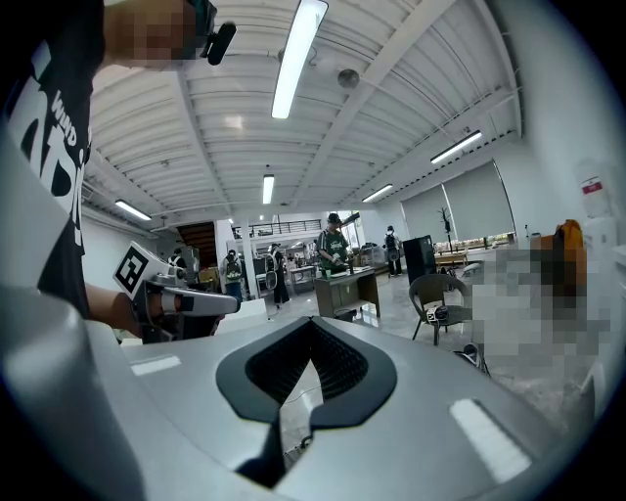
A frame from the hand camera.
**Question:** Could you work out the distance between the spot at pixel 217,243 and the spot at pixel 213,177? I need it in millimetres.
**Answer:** 2268 millimetres

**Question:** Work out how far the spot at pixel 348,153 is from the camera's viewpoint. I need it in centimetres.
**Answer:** 249.7 centimetres

